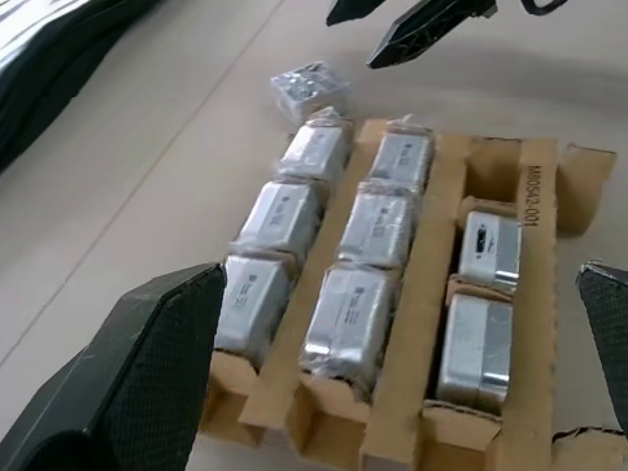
In the comparison between the surface at x=526, y=353 and the surface at x=588, y=300, the closer to the camera is the surface at x=588, y=300.
In the comparison between the surface at x=356, y=274 and the surface at x=193, y=363, the closer to the camera is the surface at x=193, y=363.
In the comparison between the surface at x=587, y=210 and the surface at x=513, y=321, the closer to the camera is the surface at x=513, y=321.
The direct distance between the surface at x=588, y=300 and the surface at x=193, y=363 works out to 7.3cm.
The surface at x=576, y=253 lies at roughly 25.1cm from the camera.
The estimated distance from the surface at x=513, y=321 to the surface at x=587, y=210 is 9.8cm.
